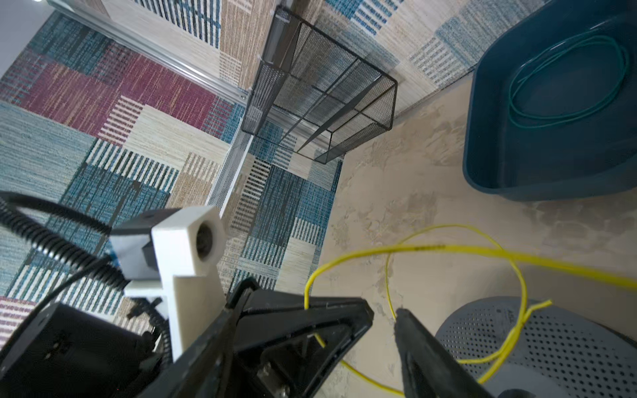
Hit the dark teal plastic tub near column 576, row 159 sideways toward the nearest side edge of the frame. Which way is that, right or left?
right

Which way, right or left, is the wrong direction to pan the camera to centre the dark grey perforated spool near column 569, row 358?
left

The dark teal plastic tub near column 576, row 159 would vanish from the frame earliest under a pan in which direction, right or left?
left

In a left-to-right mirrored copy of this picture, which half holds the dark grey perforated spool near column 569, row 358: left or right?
left

